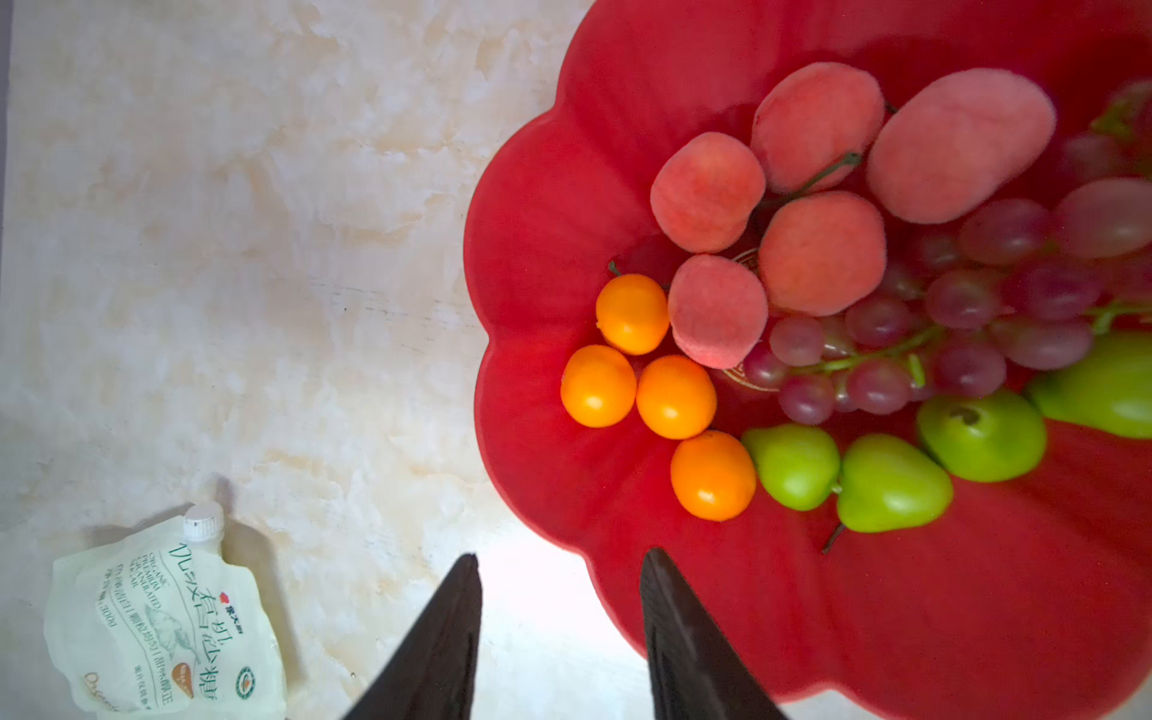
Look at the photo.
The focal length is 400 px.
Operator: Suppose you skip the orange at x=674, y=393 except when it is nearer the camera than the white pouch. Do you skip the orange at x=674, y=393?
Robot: No.
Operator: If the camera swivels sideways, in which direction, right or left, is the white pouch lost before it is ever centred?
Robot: Right.
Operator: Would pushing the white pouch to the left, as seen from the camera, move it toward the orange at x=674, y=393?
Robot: No.
